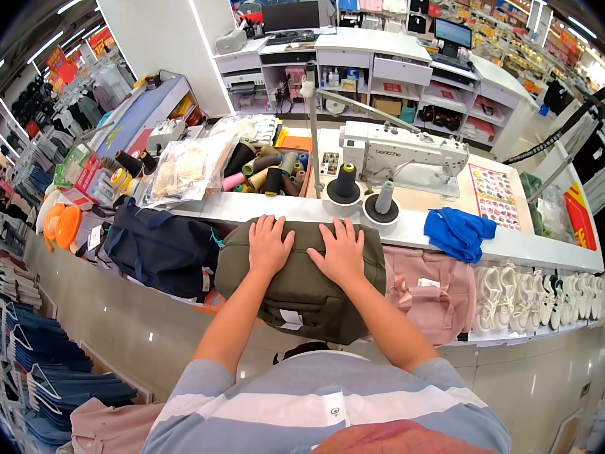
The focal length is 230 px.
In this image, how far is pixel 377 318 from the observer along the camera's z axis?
40.2 cm

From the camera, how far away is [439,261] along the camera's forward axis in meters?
0.661

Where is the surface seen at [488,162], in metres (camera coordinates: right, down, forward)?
(1.903, -0.696, 1.778)

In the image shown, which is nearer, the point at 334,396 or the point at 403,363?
the point at 334,396

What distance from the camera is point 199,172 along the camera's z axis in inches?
30.86

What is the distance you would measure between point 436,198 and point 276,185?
67.4cm

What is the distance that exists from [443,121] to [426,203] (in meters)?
1.553

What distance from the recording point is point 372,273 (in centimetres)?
57.3

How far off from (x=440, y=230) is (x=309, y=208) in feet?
1.438

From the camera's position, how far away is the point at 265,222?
59.4 centimetres

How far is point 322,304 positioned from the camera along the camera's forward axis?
0.530m

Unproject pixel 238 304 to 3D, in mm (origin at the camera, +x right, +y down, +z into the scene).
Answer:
(-126, 152, 430)

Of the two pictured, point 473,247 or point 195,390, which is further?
point 473,247

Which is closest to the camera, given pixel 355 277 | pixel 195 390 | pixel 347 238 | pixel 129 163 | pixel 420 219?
pixel 195 390

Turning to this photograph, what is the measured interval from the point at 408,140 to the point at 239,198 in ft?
2.152

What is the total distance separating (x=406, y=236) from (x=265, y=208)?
18.59 inches

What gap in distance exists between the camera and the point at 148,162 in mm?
926

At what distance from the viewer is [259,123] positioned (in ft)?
3.243

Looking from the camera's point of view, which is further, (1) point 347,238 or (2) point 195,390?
(1) point 347,238

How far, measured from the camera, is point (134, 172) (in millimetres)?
937

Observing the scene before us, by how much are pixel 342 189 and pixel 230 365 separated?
567mm

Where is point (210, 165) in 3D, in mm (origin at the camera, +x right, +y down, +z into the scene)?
(-334, -225, 788)

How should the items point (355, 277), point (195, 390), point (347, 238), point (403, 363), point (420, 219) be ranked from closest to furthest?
point (195, 390) < point (403, 363) < point (355, 277) < point (347, 238) < point (420, 219)
